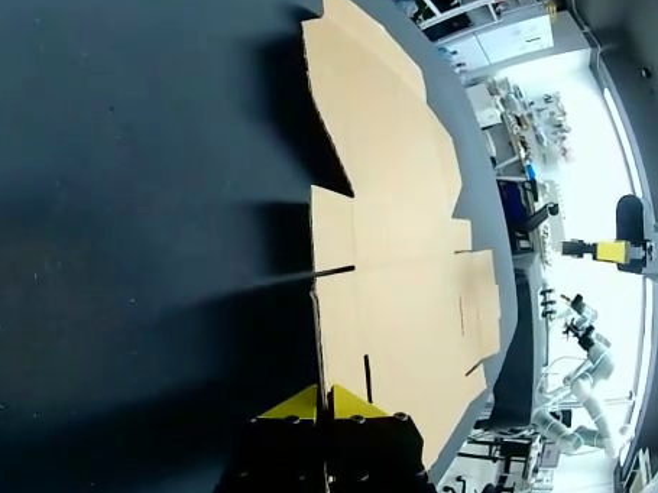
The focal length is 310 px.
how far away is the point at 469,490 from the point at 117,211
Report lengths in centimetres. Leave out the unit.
397.2
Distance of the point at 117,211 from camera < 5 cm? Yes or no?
no
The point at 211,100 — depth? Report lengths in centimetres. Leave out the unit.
12.3
